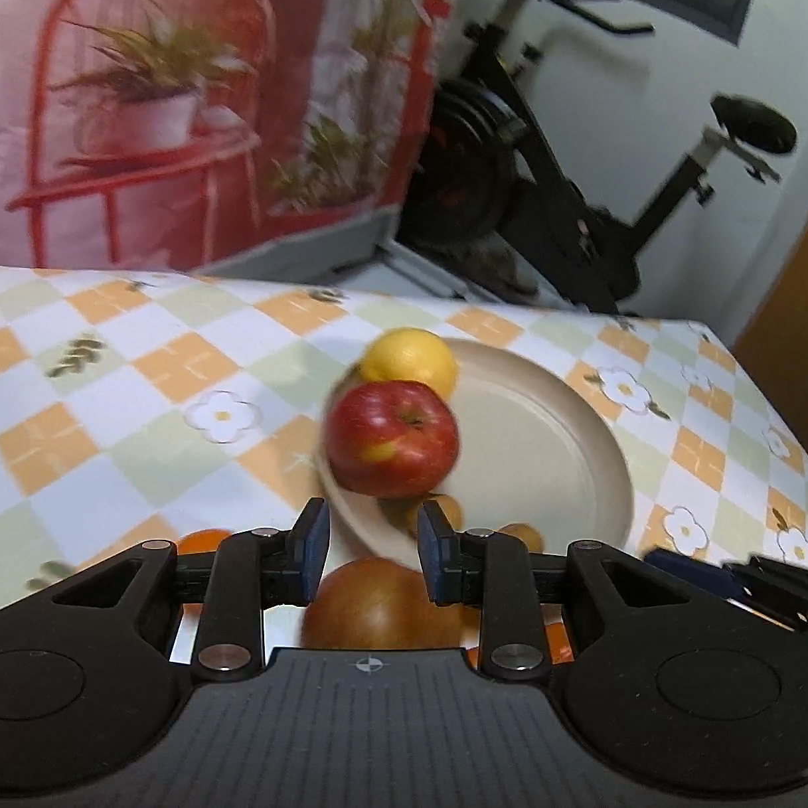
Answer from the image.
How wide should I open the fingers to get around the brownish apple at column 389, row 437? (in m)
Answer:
About 0.068 m.
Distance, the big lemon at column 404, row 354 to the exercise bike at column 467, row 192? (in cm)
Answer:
About 112.0 cm.
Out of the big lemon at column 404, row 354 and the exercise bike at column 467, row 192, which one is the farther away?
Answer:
The exercise bike.
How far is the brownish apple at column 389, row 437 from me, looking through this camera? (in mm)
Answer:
About 232 mm.
